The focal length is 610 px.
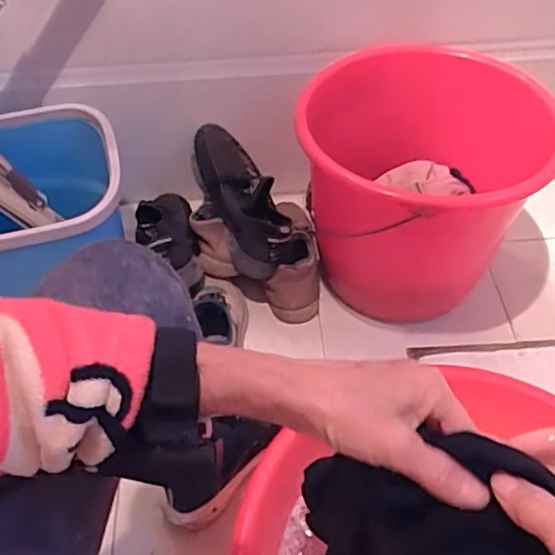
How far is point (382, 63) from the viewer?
38.03 inches

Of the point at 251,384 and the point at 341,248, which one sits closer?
the point at 251,384

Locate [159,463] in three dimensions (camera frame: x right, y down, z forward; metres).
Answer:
(-0.068, 0.106, 0.347)

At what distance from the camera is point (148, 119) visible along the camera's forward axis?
1071 millimetres

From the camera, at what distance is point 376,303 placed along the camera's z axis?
98.0cm

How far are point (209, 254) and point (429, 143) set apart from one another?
454 millimetres

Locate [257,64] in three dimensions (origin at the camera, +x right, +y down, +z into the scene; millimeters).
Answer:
(-34, -355, 1010)

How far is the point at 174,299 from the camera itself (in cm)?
44.5

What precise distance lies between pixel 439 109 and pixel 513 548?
85.1cm

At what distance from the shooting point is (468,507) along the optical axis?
0.34 metres

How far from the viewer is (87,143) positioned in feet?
3.30

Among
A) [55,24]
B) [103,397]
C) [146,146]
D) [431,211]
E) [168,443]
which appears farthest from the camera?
[146,146]

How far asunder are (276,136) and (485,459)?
0.87 metres

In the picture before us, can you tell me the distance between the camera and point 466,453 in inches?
13.36

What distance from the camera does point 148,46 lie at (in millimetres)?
951

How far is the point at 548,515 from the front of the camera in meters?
0.29

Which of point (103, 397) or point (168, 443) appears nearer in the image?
point (103, 397)

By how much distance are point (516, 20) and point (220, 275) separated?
0.63 metres

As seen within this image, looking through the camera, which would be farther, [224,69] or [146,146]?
[146,146]

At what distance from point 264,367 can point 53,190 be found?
0.83m

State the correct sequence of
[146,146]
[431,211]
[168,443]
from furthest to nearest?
1. [146,146]
2. [431,211]
3. [168,443]

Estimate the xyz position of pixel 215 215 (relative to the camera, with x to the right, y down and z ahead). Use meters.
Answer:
(-0.106, -0.105, 1.031)

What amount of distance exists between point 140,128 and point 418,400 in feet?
2.88
